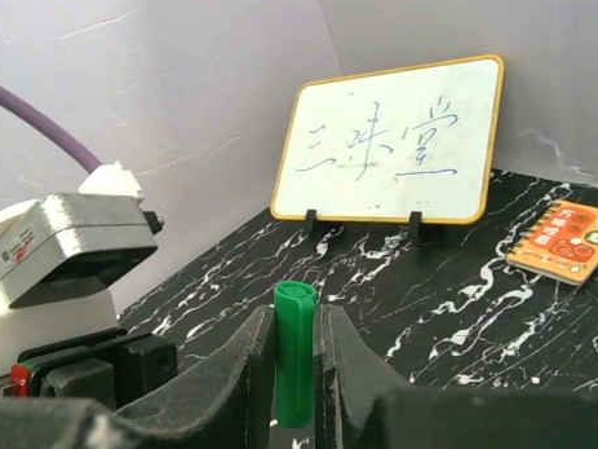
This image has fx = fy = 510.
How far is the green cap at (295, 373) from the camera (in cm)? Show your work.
Actual span: about 4.2 cm
Opposite edges: (295, 282), (295, 427)
Apparent span = 427 - 282 = 145 px
Distance from the camera = focal length * actual span / apparent span = 510 * 4.2 / 145 = 14.8 cm
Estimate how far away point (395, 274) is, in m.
0.57
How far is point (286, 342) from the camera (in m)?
0.14
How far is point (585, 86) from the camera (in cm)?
53.4
